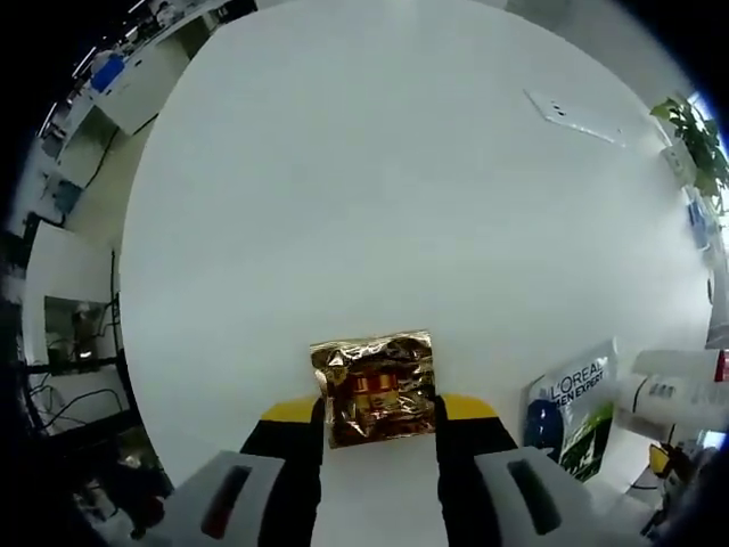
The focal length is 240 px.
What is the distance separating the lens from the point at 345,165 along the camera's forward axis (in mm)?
137

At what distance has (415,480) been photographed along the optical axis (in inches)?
4.53

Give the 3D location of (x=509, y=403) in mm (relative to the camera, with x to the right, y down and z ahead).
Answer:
(85, 73, 122)

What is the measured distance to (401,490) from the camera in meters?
0.114

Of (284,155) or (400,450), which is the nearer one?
(400,450)

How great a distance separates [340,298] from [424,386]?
6.3cm

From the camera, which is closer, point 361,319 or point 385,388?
point 385,388

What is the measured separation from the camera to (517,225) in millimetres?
135

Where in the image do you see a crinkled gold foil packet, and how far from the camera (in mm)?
(374, 388), 106 mm

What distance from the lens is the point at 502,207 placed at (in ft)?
0.447

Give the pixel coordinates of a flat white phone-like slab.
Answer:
(575, 117)

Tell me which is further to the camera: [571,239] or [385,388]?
[571,239]

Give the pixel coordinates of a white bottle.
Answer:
(677,393)

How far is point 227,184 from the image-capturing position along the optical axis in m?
0.135

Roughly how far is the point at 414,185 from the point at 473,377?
120 mm

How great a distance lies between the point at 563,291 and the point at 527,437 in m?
0.103

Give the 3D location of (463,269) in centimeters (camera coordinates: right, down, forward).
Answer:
(5.0, -1.0, 13.1)

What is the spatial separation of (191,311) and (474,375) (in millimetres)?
181

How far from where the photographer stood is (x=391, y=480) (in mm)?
115

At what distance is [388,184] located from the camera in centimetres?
13.6

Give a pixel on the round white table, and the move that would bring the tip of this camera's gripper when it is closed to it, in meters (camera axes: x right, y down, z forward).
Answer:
(375,206), offset (0.003, -0.097, 0.010)
